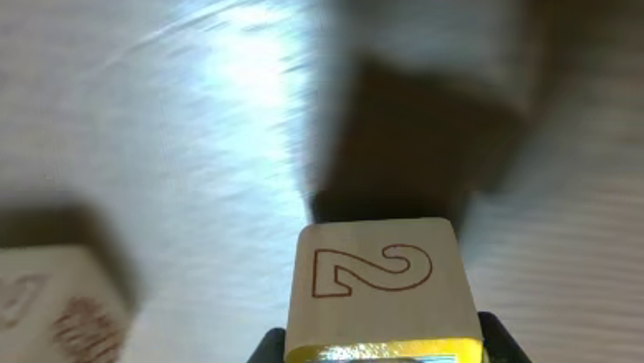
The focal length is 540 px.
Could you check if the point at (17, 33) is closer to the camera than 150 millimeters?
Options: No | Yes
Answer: Yes
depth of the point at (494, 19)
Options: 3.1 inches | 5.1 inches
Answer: 3.1 inches
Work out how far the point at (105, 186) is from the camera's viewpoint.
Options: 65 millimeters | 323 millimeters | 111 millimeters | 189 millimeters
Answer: 111 millimeters
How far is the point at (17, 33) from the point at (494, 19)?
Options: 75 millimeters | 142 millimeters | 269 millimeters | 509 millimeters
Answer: 75 millimeters
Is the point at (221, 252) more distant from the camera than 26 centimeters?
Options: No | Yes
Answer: No
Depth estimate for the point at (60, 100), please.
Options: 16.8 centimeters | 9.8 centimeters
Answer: 9.8 centimeters
